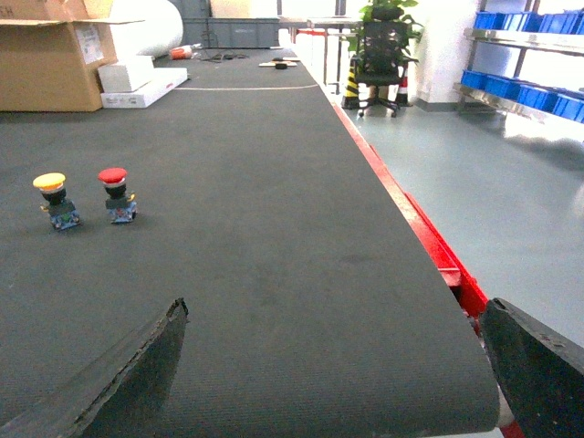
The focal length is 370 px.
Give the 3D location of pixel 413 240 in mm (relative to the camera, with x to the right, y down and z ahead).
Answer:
(166, 20, 534)

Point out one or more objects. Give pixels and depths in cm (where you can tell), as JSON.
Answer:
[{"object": "steel rack", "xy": [511, 37]}, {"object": "red strip", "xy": [429, 241], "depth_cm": 53.8}, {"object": "black chair", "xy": [382, 50]}]

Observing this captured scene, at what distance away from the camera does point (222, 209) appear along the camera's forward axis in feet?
2.004

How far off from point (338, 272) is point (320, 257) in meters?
0.038

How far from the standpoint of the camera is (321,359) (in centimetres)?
35.7

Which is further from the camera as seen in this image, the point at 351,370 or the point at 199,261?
the point at 199,261

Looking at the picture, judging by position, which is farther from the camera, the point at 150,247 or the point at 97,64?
the point at 97,64

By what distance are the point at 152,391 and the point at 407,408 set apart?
1.036ft

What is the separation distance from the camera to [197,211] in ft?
1.977

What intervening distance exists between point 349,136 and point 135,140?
542 mm

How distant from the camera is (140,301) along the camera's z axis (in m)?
0.420

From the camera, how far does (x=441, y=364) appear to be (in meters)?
0.358

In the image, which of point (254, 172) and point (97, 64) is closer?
point (254, 172)

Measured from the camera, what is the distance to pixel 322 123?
1058 mm

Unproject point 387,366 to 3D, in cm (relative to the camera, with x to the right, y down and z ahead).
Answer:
(8.5, 13.5, 35.3)

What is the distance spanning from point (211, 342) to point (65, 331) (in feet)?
0.508

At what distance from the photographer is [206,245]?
0.517m

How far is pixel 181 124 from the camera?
1036 millimetres
